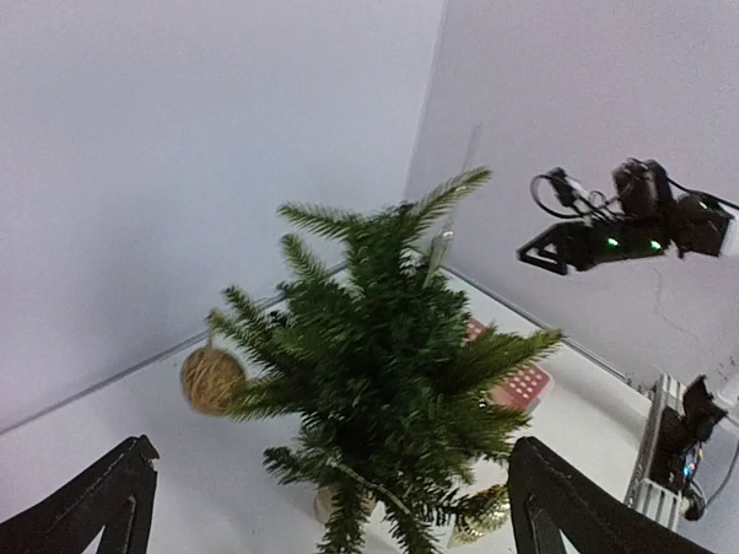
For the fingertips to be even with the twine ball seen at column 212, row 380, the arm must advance 16 centimetres.
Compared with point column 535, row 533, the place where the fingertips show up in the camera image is higher.
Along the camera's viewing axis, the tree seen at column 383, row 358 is 26 centimetres out.
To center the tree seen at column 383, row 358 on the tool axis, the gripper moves 3 centimetres to the right and 8 centimetres down.
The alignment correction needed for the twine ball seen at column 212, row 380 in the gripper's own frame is 9 centimetres to the left and 12 centimetres down.
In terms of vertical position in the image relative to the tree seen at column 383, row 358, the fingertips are further down.
